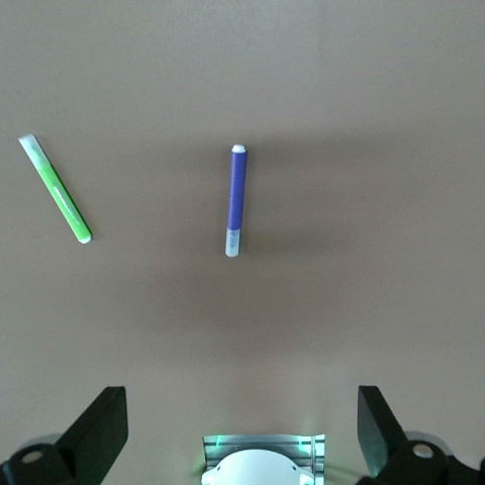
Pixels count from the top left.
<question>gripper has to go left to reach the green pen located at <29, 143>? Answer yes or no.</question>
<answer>yes</answer>
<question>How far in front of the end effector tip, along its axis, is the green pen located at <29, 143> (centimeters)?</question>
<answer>About 27.6cm along the axis.</answer>
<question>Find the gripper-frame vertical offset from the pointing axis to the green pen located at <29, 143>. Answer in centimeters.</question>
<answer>Move 15.2cm up.</answer>
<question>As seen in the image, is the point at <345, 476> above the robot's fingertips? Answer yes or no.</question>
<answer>No.</answer>
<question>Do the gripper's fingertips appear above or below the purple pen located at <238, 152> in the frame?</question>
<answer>The gripper's fingertips appear below the purple pen located at <238, 152> in the frame.</answer>
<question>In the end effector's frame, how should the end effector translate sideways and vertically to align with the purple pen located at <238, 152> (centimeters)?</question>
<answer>Go 2.1cm left and 14.1cm up.</answer>
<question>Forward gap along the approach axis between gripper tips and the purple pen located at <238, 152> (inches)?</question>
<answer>About 10.7in.</answer>
